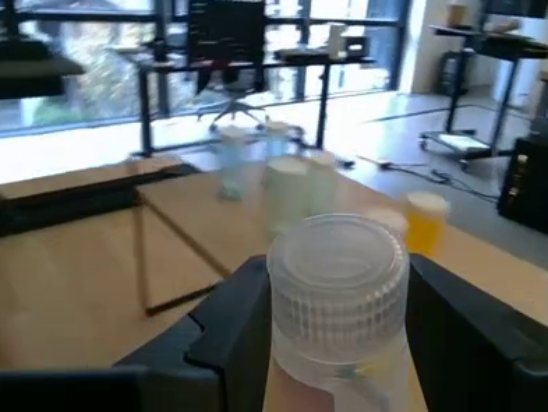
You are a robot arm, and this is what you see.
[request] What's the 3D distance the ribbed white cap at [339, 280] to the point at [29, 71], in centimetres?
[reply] roughly 99.4 cm
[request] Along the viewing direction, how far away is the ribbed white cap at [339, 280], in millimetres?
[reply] It's 95 mm away.
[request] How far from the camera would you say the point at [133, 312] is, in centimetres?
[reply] The depth is 49.4 cm.
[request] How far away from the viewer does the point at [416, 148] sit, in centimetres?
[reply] I'd say 368.9 cm.
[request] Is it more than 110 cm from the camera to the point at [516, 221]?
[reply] yep
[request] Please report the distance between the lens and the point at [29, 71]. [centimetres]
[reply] Looks like 91.0 cm.
